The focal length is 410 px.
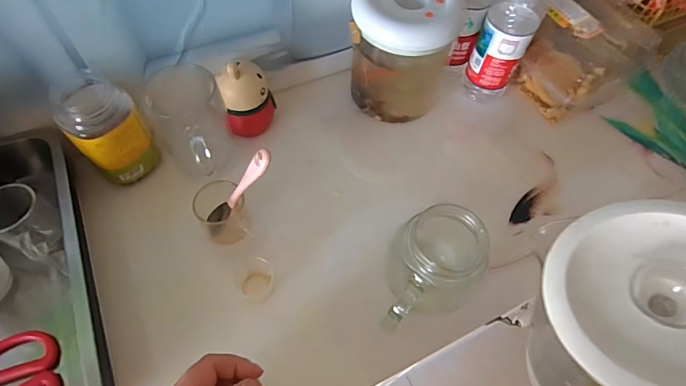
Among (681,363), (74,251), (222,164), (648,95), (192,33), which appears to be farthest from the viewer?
(648,95)

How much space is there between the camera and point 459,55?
0.563m

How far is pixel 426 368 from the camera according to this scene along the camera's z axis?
47.79 inches

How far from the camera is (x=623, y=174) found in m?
0.548

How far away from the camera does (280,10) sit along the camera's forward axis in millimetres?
479

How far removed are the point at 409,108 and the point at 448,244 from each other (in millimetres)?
220

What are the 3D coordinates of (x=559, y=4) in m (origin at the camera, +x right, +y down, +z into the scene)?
(0.285, -0.247, 0.533)

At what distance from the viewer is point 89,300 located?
370 mm

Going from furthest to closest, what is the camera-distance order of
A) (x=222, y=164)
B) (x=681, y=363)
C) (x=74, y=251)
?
(x=222, y=164), (x=74, y=251), (x=681, y=363)

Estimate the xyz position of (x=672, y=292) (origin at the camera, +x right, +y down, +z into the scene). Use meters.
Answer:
(0.188, 0.057, 0.231)

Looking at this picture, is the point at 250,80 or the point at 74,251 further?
the point at 250,80

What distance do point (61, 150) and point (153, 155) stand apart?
0.094 meters

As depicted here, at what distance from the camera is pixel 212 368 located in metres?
0.313

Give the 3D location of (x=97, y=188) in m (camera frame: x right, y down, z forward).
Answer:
(-0.306, -0.006, 0.506)

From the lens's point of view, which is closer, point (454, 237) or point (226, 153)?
point (454, 237)

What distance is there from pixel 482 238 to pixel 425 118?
34.2 centimetres

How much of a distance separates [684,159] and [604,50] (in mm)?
186

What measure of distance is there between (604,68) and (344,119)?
0.381 metres

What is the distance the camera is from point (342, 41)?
1.862 feet

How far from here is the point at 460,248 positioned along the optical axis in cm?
44.8

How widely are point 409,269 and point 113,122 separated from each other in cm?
34.0

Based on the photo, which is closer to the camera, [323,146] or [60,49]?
[60,49]

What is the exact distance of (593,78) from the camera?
1.904 feet
